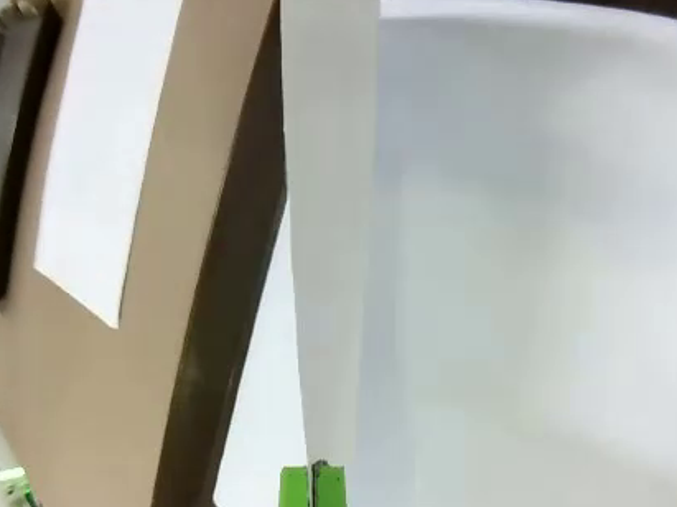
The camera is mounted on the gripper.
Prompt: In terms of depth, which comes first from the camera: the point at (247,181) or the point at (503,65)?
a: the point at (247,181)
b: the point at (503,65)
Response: b

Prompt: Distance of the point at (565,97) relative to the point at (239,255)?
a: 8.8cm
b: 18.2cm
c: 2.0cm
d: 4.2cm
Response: b

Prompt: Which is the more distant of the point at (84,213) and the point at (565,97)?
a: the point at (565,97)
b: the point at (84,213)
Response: b

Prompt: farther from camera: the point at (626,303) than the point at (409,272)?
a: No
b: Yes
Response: a

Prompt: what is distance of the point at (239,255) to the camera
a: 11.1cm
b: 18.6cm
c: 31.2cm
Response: c

